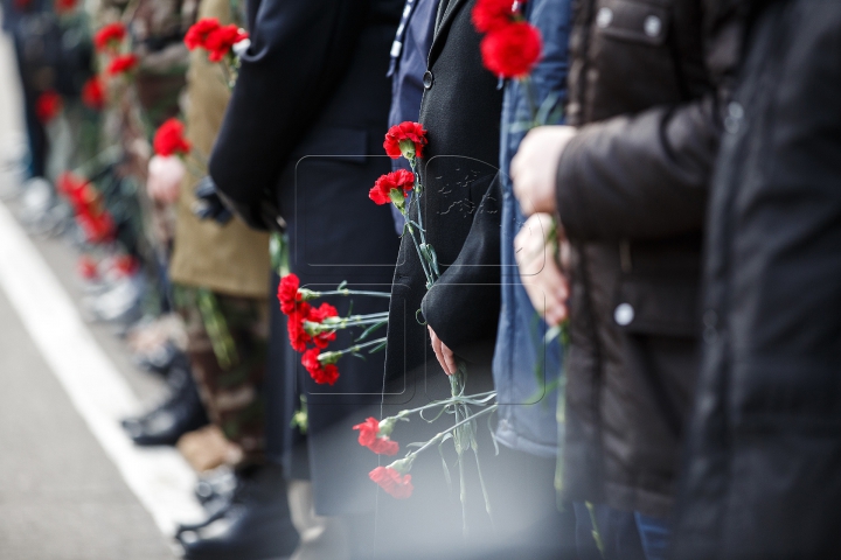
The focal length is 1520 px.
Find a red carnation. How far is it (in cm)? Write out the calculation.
Pixel: (512, 50)
Edges: (484, 63), (540, 36)
Span in the image = √((540 − 484)² + (63 − 36)²) = 62 px
Physical span ≈ 6.0 cm
Depth = focal length × physical span / span in the image = 1520 × 6.0 / 62 = 147.1 cm
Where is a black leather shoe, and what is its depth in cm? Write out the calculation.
Pixel: (171, 411)
Edges: (144, 445), (194, 382)
Span in the image = √((194 − 144)² + (445 − 382)²) = 80 px
Physical span ≈ 19.0 cm
Depth = focal length × physical span / span in the image = 1520 × 19.0 / 80 = 361.0 cm
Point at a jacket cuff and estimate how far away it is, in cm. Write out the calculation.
Pixel: (572, 188)
Edges: (571, 236), (579, 131)
Span in the image = √((579 − 571)² + (236 − 131)²) = 105 px
Physical span ≈ 10.0 cm
Depth = focal length × physical span / span in the image = 1520 × 10.0 / 105 = 144.8 cm
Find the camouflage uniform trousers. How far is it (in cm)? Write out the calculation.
Pixel: (229, 364)
Edges: (210, 292), (252, 462)
Span in the image = √((252 − 210)² + (462 − 292)²) = 175 px
Physical span ≈ 35.6 cm
Depth = focal length × physical span / span in the image = 1520 × 35.6 / 175 = 309.2 cm
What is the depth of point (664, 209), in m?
1.400
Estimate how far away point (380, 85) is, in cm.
229.5
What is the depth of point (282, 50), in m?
2.198
